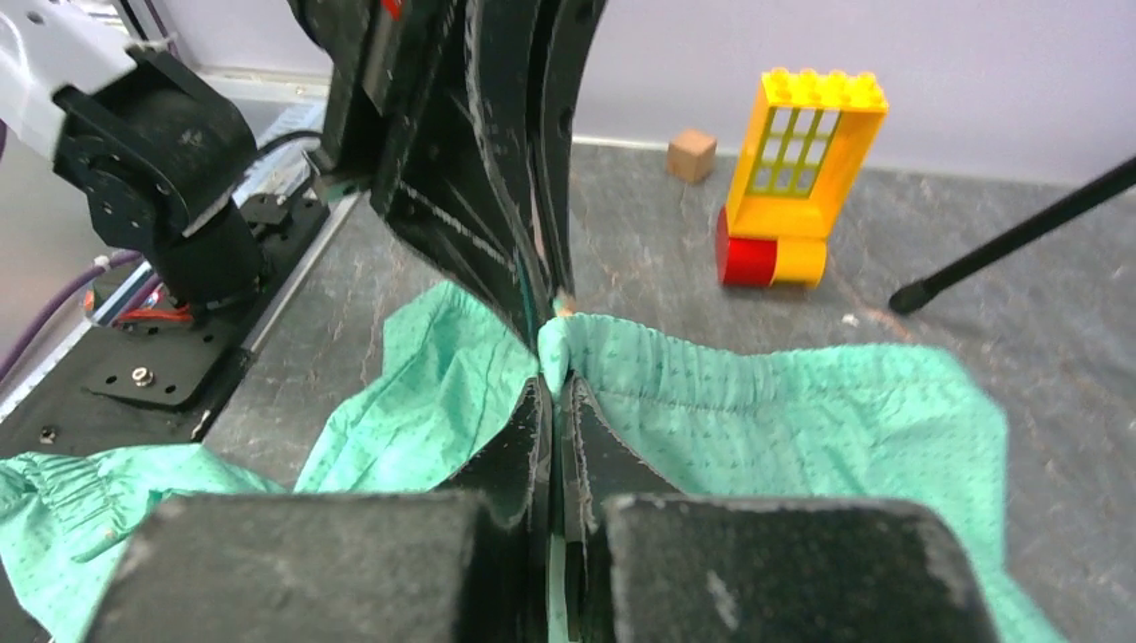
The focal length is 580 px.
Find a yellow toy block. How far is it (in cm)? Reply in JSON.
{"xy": [817, 113], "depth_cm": 33.0}
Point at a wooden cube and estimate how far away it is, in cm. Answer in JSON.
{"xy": [691, 148], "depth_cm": 47.2}
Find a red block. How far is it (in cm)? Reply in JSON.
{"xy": [746, 255], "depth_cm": 38.2}
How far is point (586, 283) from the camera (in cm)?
41.0
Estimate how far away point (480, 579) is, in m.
0.038
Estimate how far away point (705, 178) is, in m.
0.490
